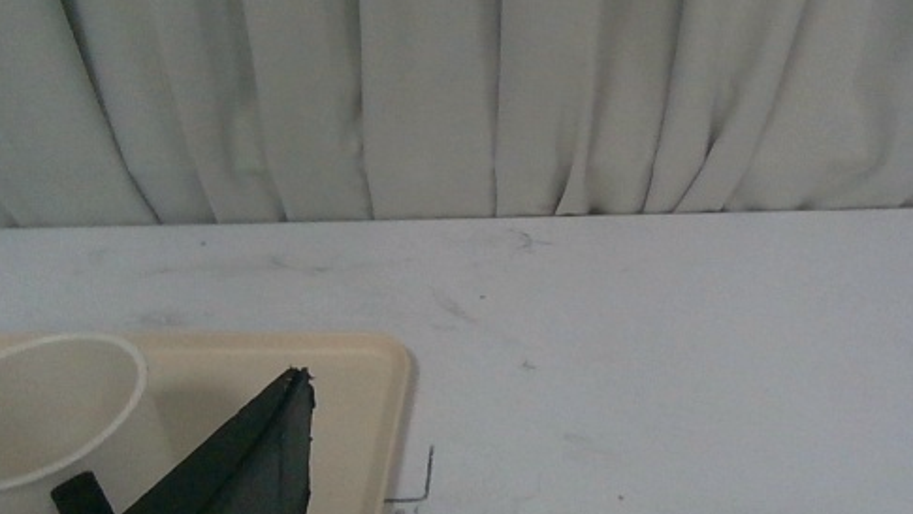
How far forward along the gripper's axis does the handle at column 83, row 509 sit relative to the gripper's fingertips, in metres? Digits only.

0.121

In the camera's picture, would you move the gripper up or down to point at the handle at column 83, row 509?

down

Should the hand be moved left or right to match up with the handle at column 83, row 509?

left

